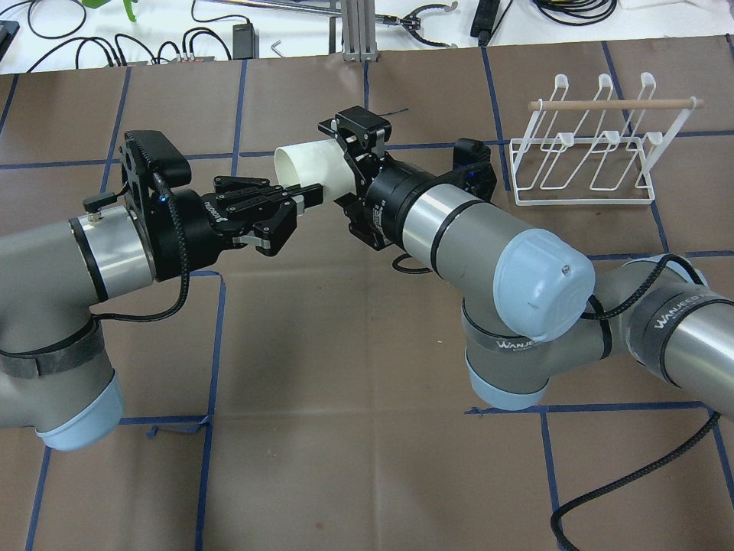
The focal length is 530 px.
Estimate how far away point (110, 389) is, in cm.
48.1
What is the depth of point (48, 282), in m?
0.415
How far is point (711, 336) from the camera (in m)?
0.385
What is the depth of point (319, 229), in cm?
91.6
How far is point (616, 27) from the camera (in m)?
1.173
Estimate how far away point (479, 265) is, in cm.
41.1
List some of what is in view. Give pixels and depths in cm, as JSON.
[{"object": "black power adapter", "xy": [244, 37], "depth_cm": 121.6}, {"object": "aluminium frame post", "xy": [358, 41], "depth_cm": 102.7}, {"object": "coiled black cable", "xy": [569, 12], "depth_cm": 120.6}]
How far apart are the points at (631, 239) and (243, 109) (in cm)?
74.1
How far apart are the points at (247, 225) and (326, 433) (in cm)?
40.0
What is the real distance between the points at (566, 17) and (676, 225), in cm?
59.4
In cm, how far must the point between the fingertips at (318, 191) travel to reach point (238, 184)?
8.2
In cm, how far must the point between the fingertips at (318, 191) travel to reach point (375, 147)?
8.2
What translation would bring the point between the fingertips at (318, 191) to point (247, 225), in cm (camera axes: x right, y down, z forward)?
-6.0, 4.2, -7.1
